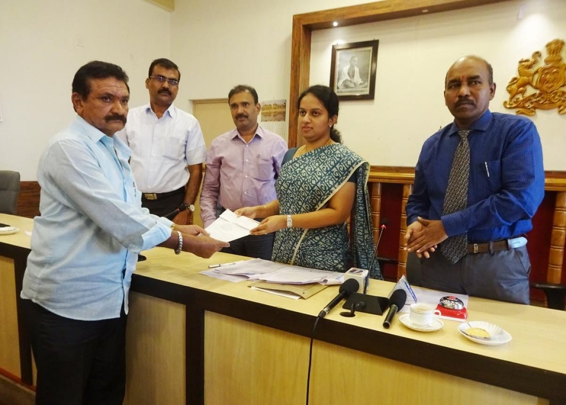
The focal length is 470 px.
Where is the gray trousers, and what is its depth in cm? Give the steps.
Pixel: (480, 275)
Endpoints: (421, 271), (528, 276)
Size in pixels = sqrt((528 - 421)**2 + (276 - 271)**2) = 107 px
Physical size ~ 37.6 cm
Distance from the camera = focal length * physical size / size in pixels = 470 * 37.6 / 107 = 165.2 cm
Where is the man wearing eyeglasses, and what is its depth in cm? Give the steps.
Pixel: (166, 147)
Endpoints: (155, 59), (176, 223)
Size in pixels = sqrt((176 - 155)**2 + (223 - 59)**2) = 165 px
Physical size ~ 95.6 cm
Distance from the camera = focal length * physical size / size in pixels = 470 * 95.6 / 165 = 272.3 cm
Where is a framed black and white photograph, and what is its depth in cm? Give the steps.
Pixel: (354, 70)
Endpoints: (350, 99), (358, 42)
Size in pixels = sqrt((358 - 350)**2 + (99 - 42)**2) = 58 px
Physical size ~ 49.4 cm
Distance from the camera = focal length * physical size / size in pixels = 470 * 49.4 / 58 = 400.3 cm
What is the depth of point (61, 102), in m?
3.971
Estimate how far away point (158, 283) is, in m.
1.688
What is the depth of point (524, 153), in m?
1.596
